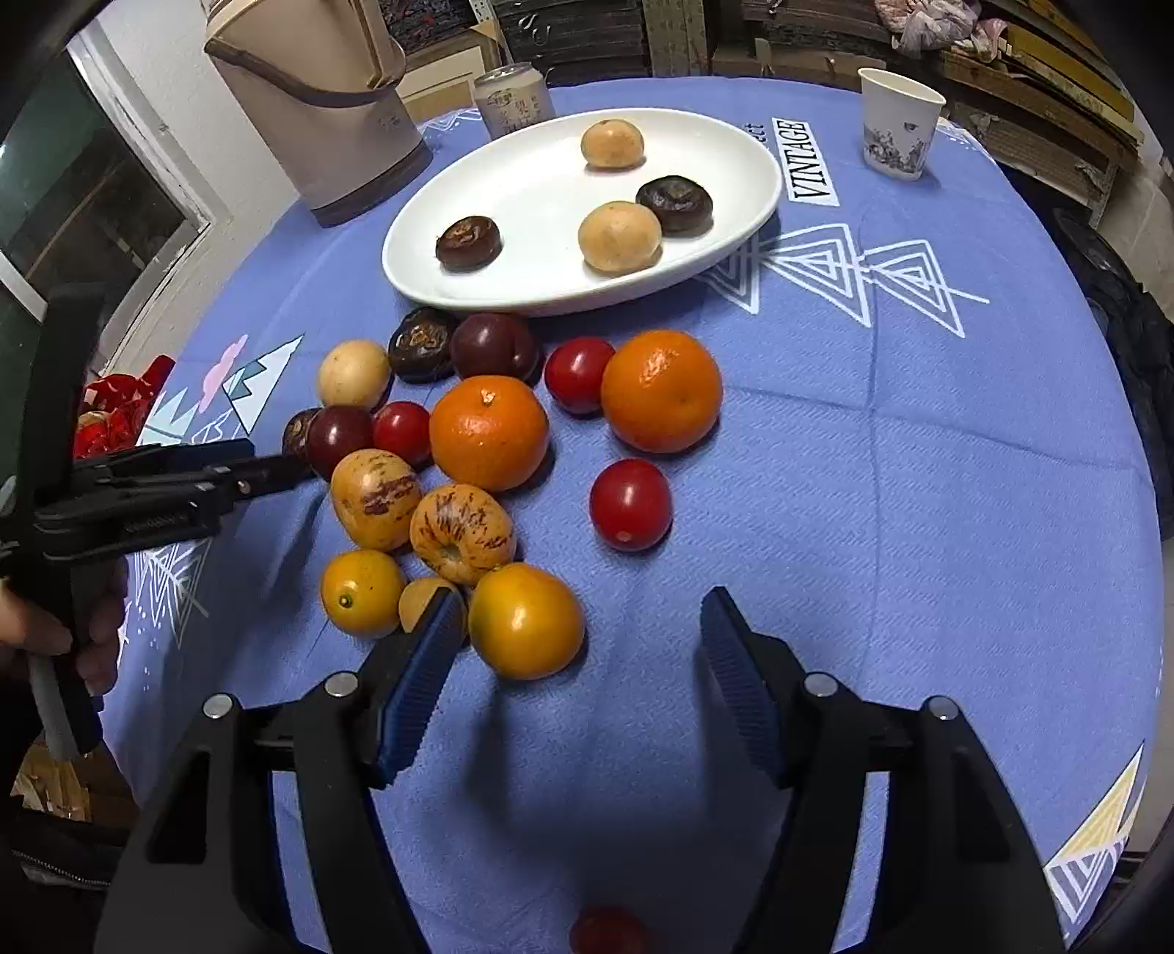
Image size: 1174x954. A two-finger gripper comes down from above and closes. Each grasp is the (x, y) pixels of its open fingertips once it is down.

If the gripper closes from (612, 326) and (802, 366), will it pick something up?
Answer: No

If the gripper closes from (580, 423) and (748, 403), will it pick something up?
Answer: Yes

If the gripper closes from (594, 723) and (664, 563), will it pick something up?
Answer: No

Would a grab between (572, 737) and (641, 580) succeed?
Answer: No

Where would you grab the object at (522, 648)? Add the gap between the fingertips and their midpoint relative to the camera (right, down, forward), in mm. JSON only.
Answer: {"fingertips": [[509, 706], [564, 550]], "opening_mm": 61, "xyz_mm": [-15, 52, 155]}

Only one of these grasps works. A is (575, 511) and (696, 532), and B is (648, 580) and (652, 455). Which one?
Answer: A

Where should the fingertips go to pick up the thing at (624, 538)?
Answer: [[582, 480], [693, 547]]

